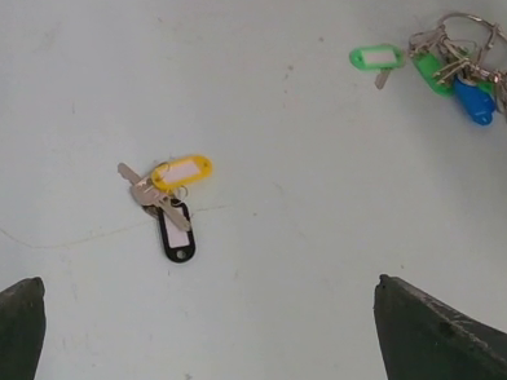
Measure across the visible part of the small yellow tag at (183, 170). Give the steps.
Actual size ≈ 4.7 cm
Edge pixels: (153, 183), (208, 160)
Size in the image = √((208 - 153)² + (183 - 160)²) = 60 px
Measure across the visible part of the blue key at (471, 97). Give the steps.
Actual size ≈ 4.7 cm
Edge pixels: (453, 80), (492, 118)
Size in the image = √((492 - 453)² + (118 - 80)²) = 54 px
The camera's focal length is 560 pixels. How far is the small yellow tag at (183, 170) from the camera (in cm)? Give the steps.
Depth = focal length × actual size / size in the image = 560 × 4.7 / 60 = 43.9 cm
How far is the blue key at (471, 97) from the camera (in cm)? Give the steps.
Depth = focal length × actual size / size in the image = 560 × 4.7 / 54 = 48.7 cm
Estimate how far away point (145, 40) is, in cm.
46.5
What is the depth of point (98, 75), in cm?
44.4
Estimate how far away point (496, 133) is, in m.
0.482
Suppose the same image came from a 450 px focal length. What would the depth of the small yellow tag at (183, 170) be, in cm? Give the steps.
Depth = focal length × actual size / size in the image = 450 × 4.7 / 60 = 35.2 cm
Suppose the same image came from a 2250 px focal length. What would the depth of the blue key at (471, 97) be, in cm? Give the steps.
Depth = focal length × actual size / size in the image = 2250 × 4.7 / 54 = 195.8 cm
